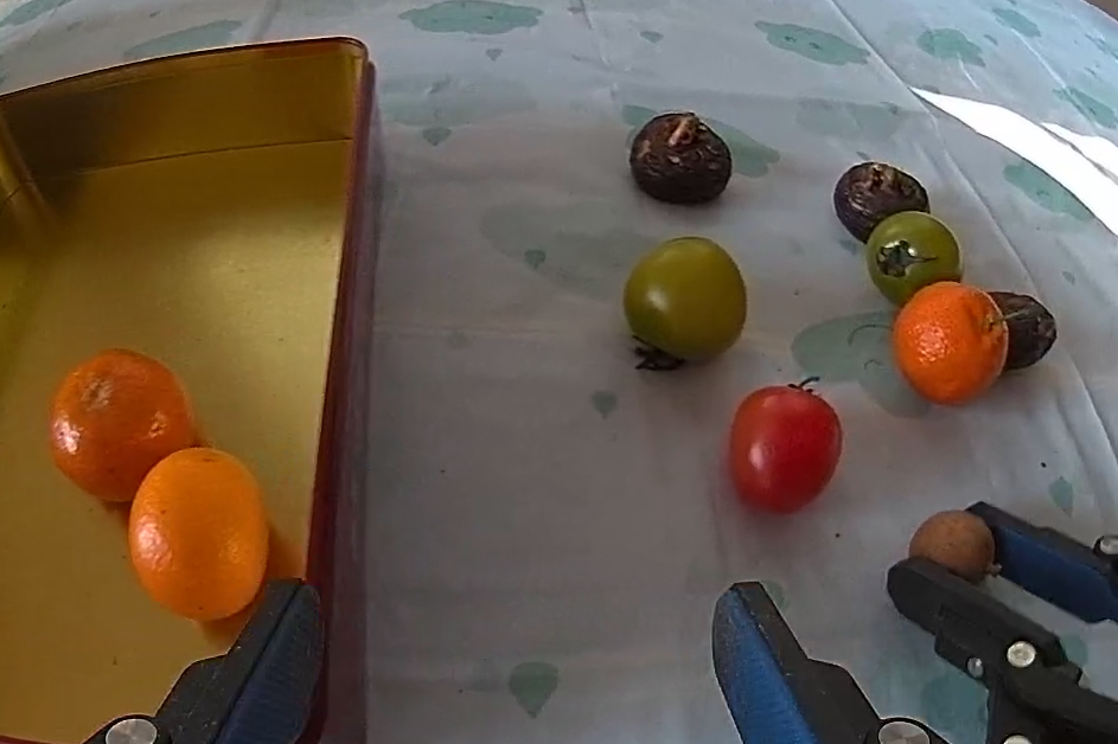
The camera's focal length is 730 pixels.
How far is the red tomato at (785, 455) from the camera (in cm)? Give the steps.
Physical size ≈ 3.3 cm
Edges: (785, 386), (785, 512)
Size in pixels = 512 - 386 = 126 px
Distance from the camera = focal length * physical size / size in pixels = 730 * 3.3 / 126 = 19.1 cm
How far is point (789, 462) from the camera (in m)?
0.178
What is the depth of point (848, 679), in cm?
8.5
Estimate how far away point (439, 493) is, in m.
0.196
